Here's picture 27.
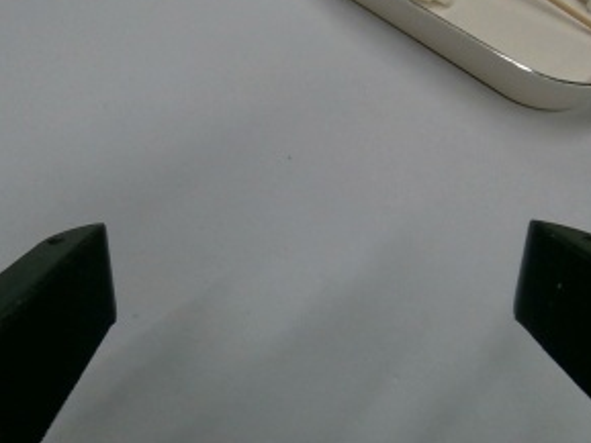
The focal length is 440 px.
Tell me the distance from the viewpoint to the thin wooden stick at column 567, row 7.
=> ~8.5 inches.
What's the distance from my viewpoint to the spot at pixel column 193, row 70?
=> ~6.9 inches.
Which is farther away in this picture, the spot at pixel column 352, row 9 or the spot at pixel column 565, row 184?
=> The spot at pixel column 352, row 9.
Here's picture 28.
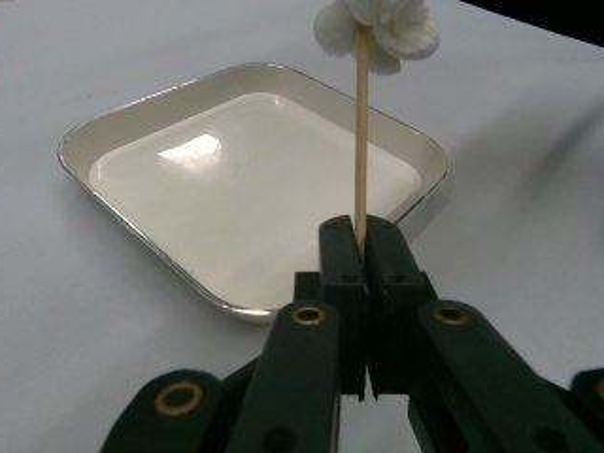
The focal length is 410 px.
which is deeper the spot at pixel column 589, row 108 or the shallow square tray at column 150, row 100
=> The spot at pixel column 589, row 108.
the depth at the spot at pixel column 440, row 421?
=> ~2.5 inches.
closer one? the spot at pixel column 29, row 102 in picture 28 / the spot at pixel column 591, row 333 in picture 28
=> The spot at pixel column 591, row 333 in picture 28.
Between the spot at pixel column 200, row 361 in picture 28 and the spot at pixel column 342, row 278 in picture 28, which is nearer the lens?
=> The spot at pixel column 342, row 278 in picture 28.
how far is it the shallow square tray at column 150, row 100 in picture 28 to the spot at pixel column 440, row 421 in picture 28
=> ~8.4 inches.
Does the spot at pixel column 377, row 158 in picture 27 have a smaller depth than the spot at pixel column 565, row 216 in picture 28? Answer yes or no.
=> Yes.
